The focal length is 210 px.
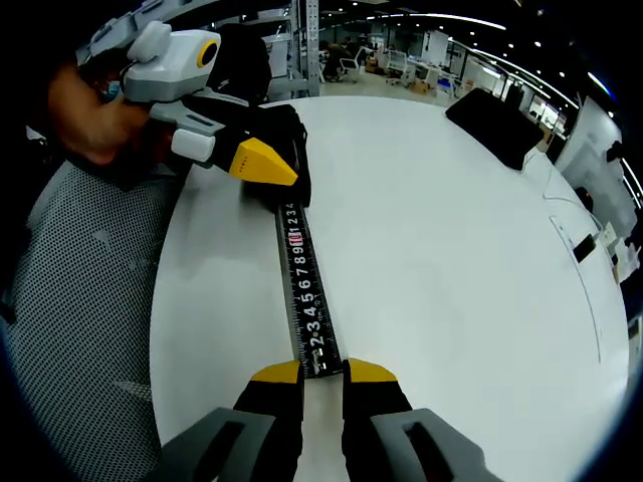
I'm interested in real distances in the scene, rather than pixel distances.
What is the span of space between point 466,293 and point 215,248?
211mm

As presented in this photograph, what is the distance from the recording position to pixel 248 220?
180mm

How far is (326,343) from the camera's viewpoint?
0.369 ft

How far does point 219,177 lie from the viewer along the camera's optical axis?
21.5 centimetres

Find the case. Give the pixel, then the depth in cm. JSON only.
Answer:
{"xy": [290, 136], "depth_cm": 17.2}

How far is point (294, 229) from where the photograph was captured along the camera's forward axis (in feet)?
0.545

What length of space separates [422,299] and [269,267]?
115 mm

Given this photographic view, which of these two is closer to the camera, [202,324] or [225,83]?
[202,324]

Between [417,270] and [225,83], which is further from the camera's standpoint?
[225,83]

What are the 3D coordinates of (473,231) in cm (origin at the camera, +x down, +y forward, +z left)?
(-2.2, 17.0, -14.7)

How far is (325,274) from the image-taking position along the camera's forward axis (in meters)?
0.153

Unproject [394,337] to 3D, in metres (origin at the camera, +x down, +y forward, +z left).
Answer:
(0.056, 0.127, -0.047)

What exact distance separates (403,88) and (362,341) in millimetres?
4145

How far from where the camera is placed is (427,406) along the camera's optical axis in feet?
0.332

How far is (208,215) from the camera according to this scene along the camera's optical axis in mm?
185

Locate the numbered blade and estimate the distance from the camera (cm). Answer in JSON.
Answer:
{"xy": [303, 286], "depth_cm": 13.7}

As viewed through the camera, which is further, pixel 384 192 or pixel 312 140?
pixel 312 140

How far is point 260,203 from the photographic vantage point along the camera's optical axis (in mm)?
191

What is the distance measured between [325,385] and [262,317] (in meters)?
0.061
